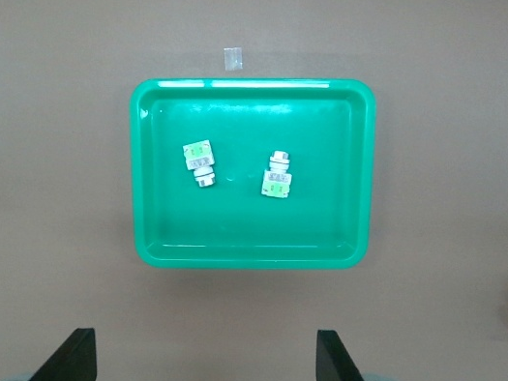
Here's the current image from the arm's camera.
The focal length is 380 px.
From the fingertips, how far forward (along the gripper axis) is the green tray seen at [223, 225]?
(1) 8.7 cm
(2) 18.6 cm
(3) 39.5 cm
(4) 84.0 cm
(3)
